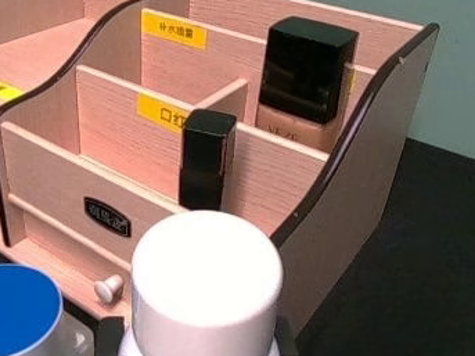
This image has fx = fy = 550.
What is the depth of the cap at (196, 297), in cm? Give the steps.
Real span ≈ 3.1 cm
Endpoints: (133, 297), (277, 297)
Span in the image = 277 − 133 = 144 px
Distance = focal length × real span / span in the image = 550 × 3.1 / 144 = 11.8 cm
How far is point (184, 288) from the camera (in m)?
0.117
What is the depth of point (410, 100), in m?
0.304
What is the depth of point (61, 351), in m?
0.227
